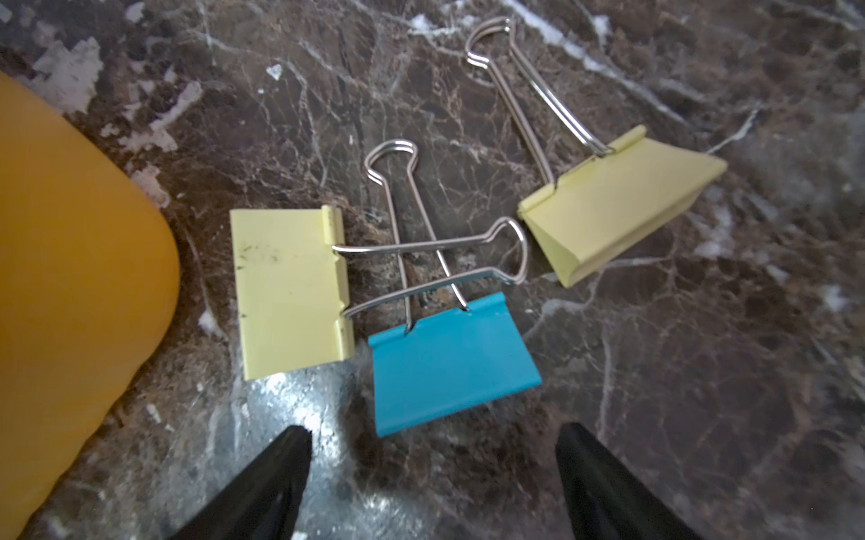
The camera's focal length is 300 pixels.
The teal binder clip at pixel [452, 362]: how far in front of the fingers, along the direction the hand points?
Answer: The teal binder clip at pixel [452, 362]: 1.2 centimeters.
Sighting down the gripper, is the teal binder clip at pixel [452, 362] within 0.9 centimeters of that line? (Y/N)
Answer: N.
